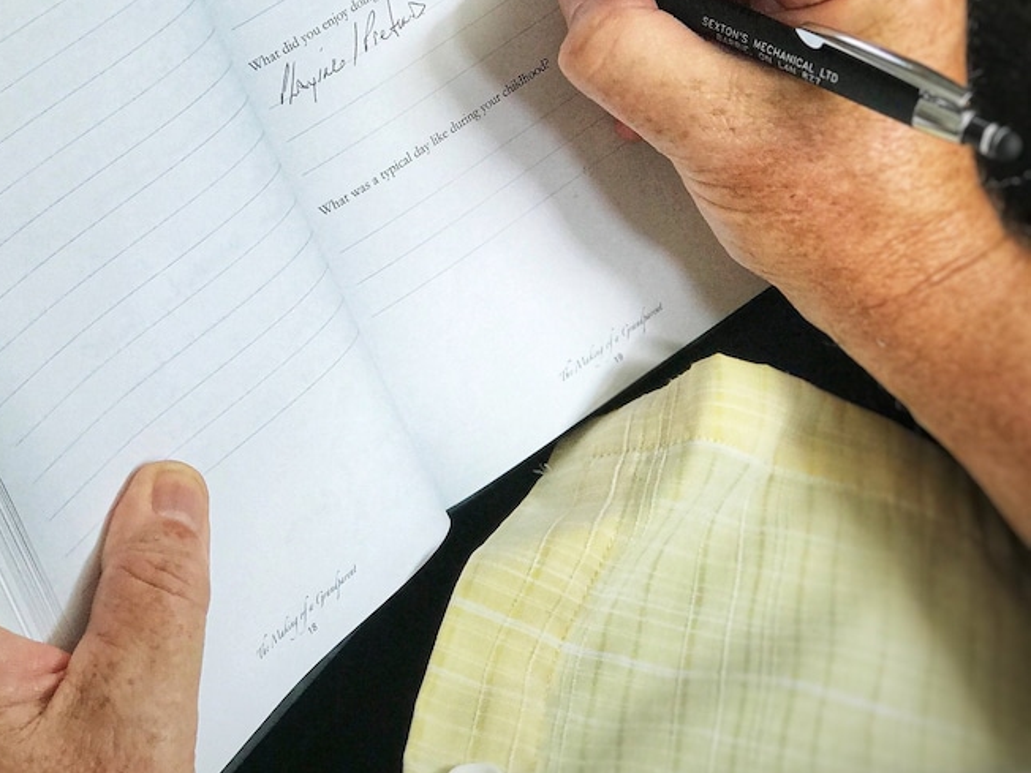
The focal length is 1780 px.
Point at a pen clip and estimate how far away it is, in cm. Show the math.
Position in the image: (891, 65)
Edge pixels: (796, 29), (968, 100)
Span in pixels = sqrt((968 - 796)**2 + (100 - 29)**2) = 186 px
True span ~ 4.3 cm
Depth = focal length * true span / span in pixels = 1780 * 4.3 / 186 = 41.2 cm
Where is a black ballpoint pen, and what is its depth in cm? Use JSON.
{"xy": [819, 56], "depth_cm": 42.0}
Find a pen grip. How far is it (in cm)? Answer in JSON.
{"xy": [783, 48], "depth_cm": 42.6}
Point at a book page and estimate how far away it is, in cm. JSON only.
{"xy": [424, 11], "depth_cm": 46.6}
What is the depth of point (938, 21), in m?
0.434
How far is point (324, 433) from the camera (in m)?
0.458
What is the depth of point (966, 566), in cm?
41.5
